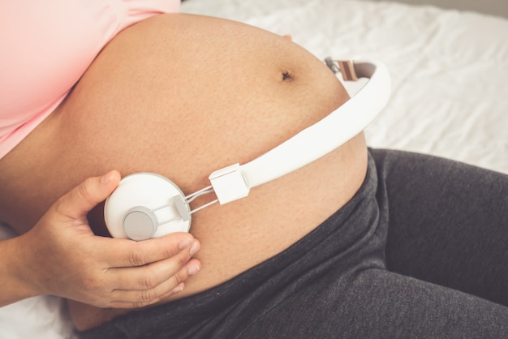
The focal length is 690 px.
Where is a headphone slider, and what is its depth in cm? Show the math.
Pixel: (229, 184)
Opposite edges: (220, 169), (238, 199)
Size in pixels = sqrt((238 - 220)^2 + (199 - 169)^2) = 35 px
True size: about 2.6 cm
Depth = focal length * true size / size in pixels = 690 * 2.6 / 35 = 51.3 cm
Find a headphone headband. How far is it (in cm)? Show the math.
Pixel: (311, 135)
Opposite edges: (220, 200), (389, 80)
Size in pixels = sqrt((389 - 220)^2 + (200 - 80)^2) = 207 px
True size: about 15.7 cm
Depth = focal length * true size / size in pixels = 690 * 15.7 / 207 = 52.3 cm
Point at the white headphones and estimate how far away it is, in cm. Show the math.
Pixel: (235, 180)
Opposite edges: (111, 231), (389, 92)
Size in pixels = sqrt((389 - 111)^2 + (231 - 92)^2) = 311 px
True size: about 23.7 cm
Depth = focal length * true size / size in pixels = 690 * 23.7 / 311 = 52.6 cm
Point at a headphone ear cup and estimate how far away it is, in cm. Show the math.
Pixel: (146, 208)
Opposite edges: (104, 209), (189, 206)
Size in pixels = sqrt((189 - 104)^2 + (209 - 206)^2) = 85 px
True size: about 6.5 cm
Depth = focal length * true size / size in pixels = 690 * 6.5 / 85 = 52.8 cm
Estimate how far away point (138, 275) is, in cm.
53.4
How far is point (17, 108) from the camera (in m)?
0.57
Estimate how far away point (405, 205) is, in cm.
66.8
